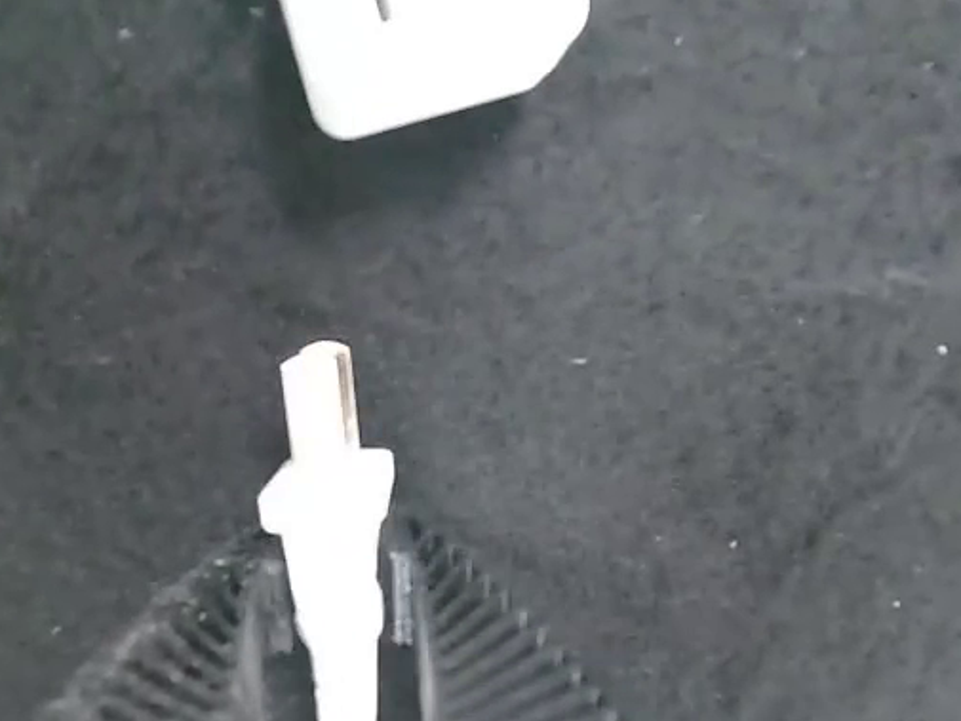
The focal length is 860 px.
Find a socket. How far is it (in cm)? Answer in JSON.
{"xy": [423, 46], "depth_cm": 8.8}
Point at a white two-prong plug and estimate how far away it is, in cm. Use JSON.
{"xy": [322, 484], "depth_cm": 11.0}
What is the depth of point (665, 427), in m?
0.122
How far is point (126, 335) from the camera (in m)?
0.111
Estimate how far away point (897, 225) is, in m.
0.120
